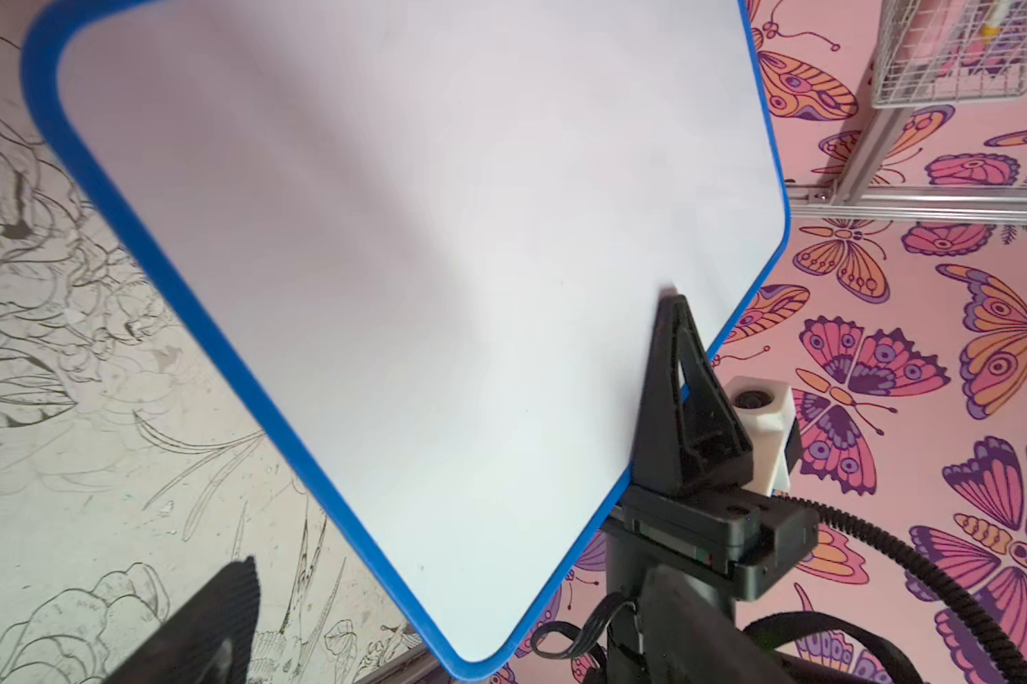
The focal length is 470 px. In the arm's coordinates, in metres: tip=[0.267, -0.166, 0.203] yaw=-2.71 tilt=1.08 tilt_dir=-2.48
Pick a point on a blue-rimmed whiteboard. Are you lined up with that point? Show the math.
Blue-rimmed whiteboard: at (412, 141)
Going straight down, the gripper lands at: (25, 401)
Offset right in the picture ≈ 0.045 m
Offset up in the picture ≈ 0.086 m
Picture right, in the arm's axes = (cos(yaw), sin(yaw)) = (cos(-2.71), sin(-2.71)) = (-0.908, -0.418)
Picture up, in the arm's axes = (-sin(yaw), cos(yaw)) = (0.418, -0.908)
Move = offset right × picture right + offset up × picture up = 0.045 × (-0.908, -0.418) + 0.086 × (0.418, -0.908) = (-0.005, -0.097) m
Target = tip + move = (0.267, -0.166) + (-0.005, -0.097) = (0.262, -0.263) m
Distance to move = √((-0.005)² + (-0.097)²) = 0.097 m
Lined up (within 0.02 m)? 0.097 ≥ 0.02, so no
